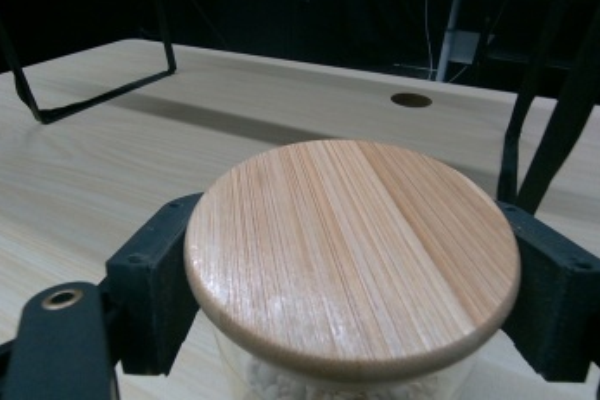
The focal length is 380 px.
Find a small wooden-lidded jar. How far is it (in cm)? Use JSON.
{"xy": [351, 253], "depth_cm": 6.1}
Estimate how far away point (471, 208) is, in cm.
7.0
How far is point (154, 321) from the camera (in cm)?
6.5
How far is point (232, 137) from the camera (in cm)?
37.3
